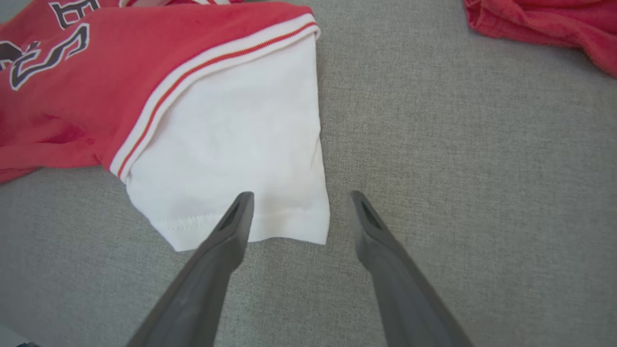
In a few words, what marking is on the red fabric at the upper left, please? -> White lettering with dark outlines
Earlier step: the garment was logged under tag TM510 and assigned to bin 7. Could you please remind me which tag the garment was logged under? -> The garment was logged under tag TM510.
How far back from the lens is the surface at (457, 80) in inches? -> Approximately 5.7 inches.
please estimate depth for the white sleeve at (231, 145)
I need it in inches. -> Depth: 5.3 inches.
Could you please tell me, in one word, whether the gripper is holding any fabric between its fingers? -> No
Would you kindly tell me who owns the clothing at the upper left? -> I can't tell from the photo who owns it.
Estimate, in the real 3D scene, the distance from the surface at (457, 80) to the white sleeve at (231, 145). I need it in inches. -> Estimated: 5.6 inches.
